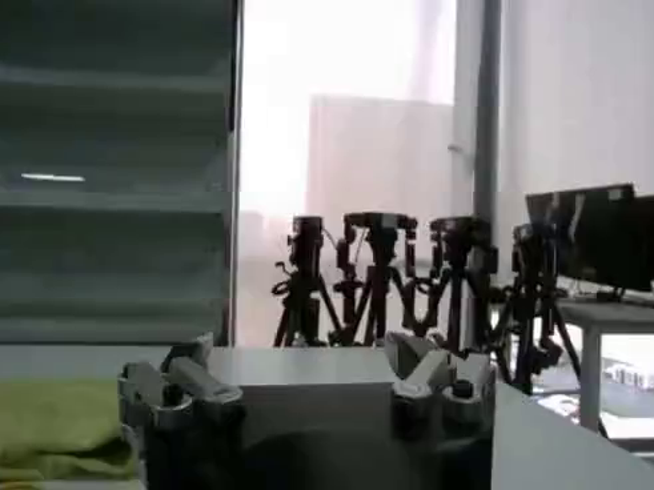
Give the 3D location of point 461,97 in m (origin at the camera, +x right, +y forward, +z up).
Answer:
(0.580, 1.976, 0.638)

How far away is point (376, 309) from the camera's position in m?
1.441

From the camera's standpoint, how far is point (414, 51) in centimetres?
192.2

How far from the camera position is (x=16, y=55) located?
1.477m

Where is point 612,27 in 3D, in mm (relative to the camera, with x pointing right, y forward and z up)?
(1287, 2110, 985)

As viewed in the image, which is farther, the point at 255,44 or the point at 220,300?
the point at 255,44

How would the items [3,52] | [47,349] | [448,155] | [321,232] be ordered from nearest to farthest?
[47,349] < [321,232] < [3,52] < [448,155]

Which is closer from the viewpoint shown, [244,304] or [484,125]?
[244,304]

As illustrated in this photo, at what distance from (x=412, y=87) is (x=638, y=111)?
1.097m

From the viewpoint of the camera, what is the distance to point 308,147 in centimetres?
182.3

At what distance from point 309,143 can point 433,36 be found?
0.718 metres

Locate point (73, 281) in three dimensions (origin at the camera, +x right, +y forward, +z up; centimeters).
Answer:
(-88.2, 146.5, -12.7)

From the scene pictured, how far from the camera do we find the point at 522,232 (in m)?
1.574

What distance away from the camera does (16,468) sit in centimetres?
33.6

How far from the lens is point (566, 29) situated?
2.066m

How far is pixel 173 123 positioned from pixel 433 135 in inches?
42.72

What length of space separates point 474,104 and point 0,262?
6.455 feet

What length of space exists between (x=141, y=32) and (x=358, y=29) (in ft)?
2.841

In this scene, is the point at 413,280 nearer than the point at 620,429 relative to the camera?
Yes

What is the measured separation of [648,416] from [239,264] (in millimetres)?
2292

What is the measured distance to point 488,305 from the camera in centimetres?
139.6

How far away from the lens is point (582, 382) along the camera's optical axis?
142.8cm

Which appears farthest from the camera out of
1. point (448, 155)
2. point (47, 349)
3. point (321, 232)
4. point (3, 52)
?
point (448, 155)
